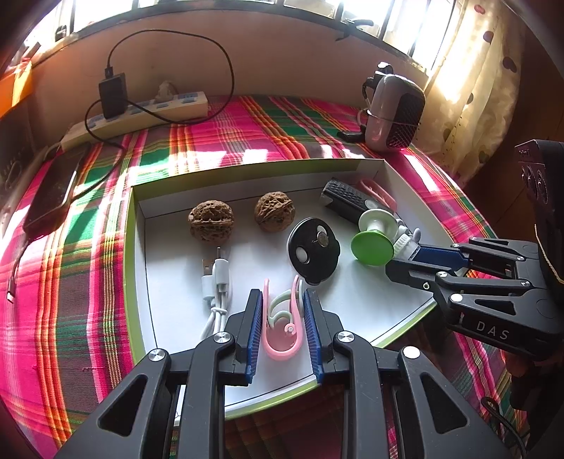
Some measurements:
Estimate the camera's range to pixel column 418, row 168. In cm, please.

31.7

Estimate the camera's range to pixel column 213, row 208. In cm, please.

13.0

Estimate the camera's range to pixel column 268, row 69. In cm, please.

34.5

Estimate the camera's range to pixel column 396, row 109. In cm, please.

23.4

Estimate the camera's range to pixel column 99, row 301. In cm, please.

10.5

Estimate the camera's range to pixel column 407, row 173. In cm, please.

28.9

